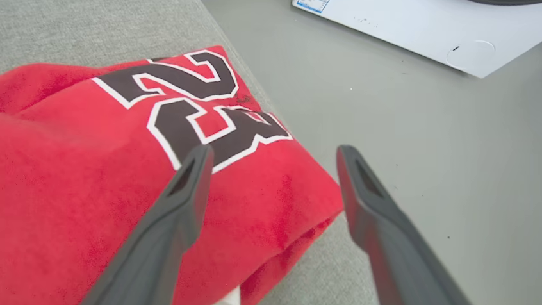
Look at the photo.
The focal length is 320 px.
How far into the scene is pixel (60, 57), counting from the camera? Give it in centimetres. 18.2 cm
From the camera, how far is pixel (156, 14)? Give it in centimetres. 22.7 cm
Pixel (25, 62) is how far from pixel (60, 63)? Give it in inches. 0.7 in
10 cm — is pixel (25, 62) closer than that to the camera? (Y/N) N
